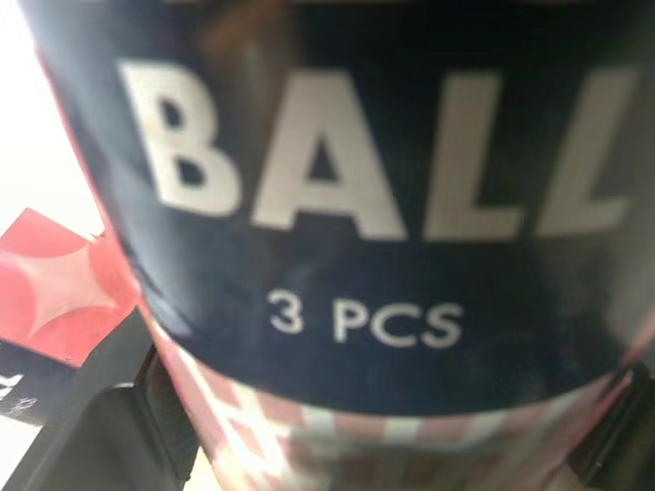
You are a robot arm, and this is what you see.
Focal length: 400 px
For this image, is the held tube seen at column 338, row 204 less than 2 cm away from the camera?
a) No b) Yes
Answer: a) No
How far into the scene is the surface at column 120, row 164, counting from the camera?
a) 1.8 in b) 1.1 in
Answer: a) 1.8 in
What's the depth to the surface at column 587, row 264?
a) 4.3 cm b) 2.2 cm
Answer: a) 4.3 cm
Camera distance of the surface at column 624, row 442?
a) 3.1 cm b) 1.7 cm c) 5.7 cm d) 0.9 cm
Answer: c) 5.7 cm
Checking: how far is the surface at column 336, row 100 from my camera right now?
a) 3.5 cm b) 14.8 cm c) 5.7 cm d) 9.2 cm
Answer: a) 3.5 cm
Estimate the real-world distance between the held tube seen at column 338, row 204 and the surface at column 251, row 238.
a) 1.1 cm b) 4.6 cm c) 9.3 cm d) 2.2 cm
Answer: a) 1.1 cm
